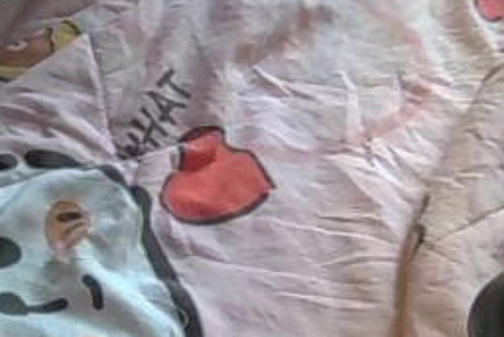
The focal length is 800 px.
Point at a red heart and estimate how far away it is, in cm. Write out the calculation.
Position in the image: (213, 178)
Edges: (179, 162), (251, 210)
Apparent size = √((251 − 179)² + (210 − 162)²) = 87 px
Physical size ≈ 4.6 cm
Depth = focal length × physical size / apparent size = 800 × 4.6 / 87 = 42.3 cm
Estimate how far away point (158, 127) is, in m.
0.428
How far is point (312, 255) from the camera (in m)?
0.384
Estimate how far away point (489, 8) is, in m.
0.502
